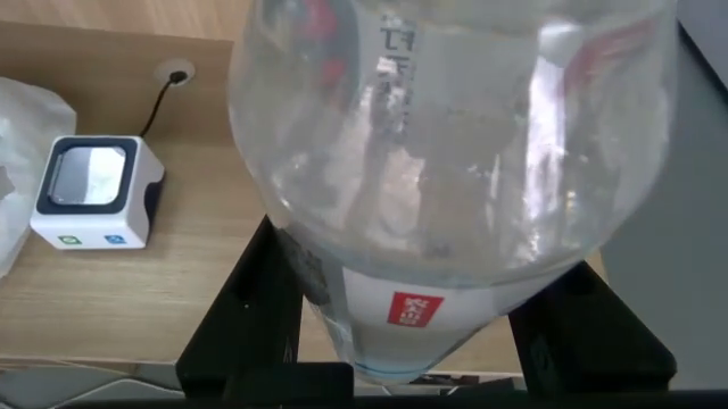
Can you tell how far the spot at pixel x=211, y=18 is from the camera?

55 centimetres

Range to the spot at pixel x=114, y=213?

37 centimetres

Checking: how far is the spot at pixel x=181, y=317 from my camera right now?

38 centimetres

is the spot at pixel x=123, y=220 further away than 85 centimetres from cam
Reply YES or NO.

NO

need distance the spot at pixel x=114, y=213 to the spot at pixel x=211, y=18

34 centimetres

how far away is the spot at pixel x=172, y=247 from the camera in this shot

42 centimetres

How distant is the spot at pixel x=123, y=220 from the spot at pixel x=116, y=163?

7 centimetres

In three-dimensional space, how far apart are the spot at pixel x=181, y=317 and the spot at pixel x=101, y=197?

15 centimetres

